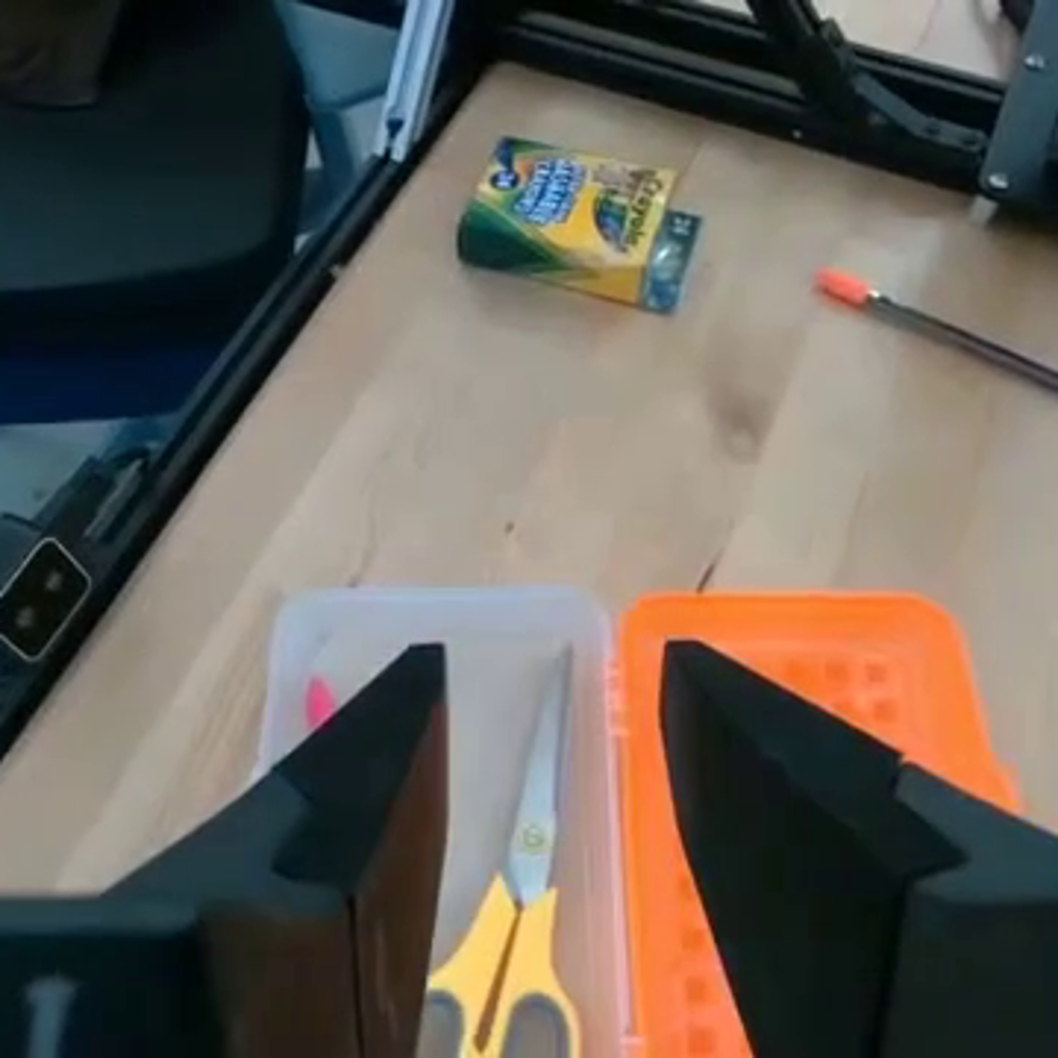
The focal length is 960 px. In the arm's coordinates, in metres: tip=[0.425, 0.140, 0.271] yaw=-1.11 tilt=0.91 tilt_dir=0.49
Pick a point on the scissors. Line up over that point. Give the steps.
Scissors: pixel (495, 994)
Where the gripper would land: (525, 982)
Error right in the image ≈ -0.011 m
Error up in the image ≈ -0.004 m
Image right, in the arm's axes = (cos(yaw), sin(yaw)) = (cos(-1.11), sin(-1.11)) = (0.445, -0.896)
Image up, in the arm's axes = (-sin(yaw), cos(yaw)) = (0.896, 0.445)
Move = error right × image right + error up × image up = -0.011 × (0.445, -0.896) + (-0.004) × (0.896, 0.445) = (-0.008, 0.008) m
Target = tip + move = (0.425, 0.140) + (-0.008, 0.008) = (0.417, 0.148) m
Length of the move = √((-0.008)² + 0.008²) = 0.011 m
Lined up to begin with (within 0.02 m)? 0.011 < 0.02, so yes
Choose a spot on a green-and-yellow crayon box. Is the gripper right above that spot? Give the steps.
Green-and-yellow crayon box: pixel (574, 224)
Where the gripper would land: (525, 982)
Error right in the image ≈ 0.032 m
Error up in the image ≈ 0.341 m
Image right, in the arm's axes = (cos(yaw), sin(yaw)) = (cos(-1.11), sin(-1.11)) = (0.445, -0.896)
Image up, in the arm's axes = (-sin(yaw), cos(yaw)) = (0.896, 0.445)
Move = error right × image right + error up × image up = 0.032 × (0.445, -0.896) + 0.341 × (0.896, 0.445) = (0.320, 0.123) m
Target = tip + move = (0.425, 0.140) + (0.320, 0.123) = (0.745, 0.263) m
Length of the move = √(0.320² + 0.123²) = 0.343 m
Lined up (within 0.02 m)? 0.343 ≥ 0.02, so no
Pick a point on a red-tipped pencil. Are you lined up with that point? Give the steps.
Red-tipped pencil: pixel (841, 283)
Where the gripper would land: (525, 982)
Error right in the image ≈ 0.170 m
Error up in the image ≈ 0.327 m
Image right, in the arm's axes = (cos(yaw), sin(yaw)) = (cos(-1.11), sin(-1.11)) = (0.445, -0.896)
Image up, in the arm's axes = (-sin(yaw), cos(yaw)) = (0.896, 0.445)
Move = error right × image right + error up × image up = 0.170 × (0.445, -0.896) + 0.327 × (0.896, 0.445) = (0.369, -0.007) m
Target = tip + move = (0.425, 0.140) + (0.369, -0.007) = (0.794, 0.133) m
Length of the move = √(0.369² + (-0.007)²) = 0.369 m
Lined up (within 0.02 m)? 0.369 ≥ 0.02, so no
